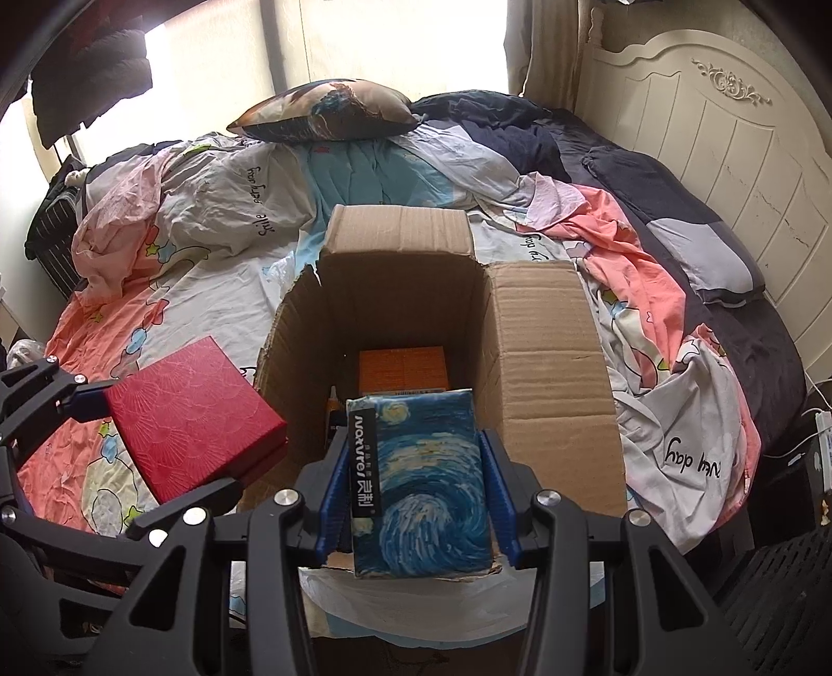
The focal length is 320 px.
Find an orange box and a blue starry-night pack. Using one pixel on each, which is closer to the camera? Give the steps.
Orange box: at (403, 367), depth ≈ 35.9 cm
Blue starry-night pack: at (424, 484), depth ≈ 9.5 cm
Compare the depths: 9.5 < 35.9
Closer: blue starry-night pack
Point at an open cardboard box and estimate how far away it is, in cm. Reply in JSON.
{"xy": [551, 364], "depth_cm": 20.5}
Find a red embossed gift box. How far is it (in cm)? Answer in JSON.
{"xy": [193, 411], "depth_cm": 10.8}
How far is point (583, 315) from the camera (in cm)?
22.5
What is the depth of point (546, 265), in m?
0.259
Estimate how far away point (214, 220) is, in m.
0.496
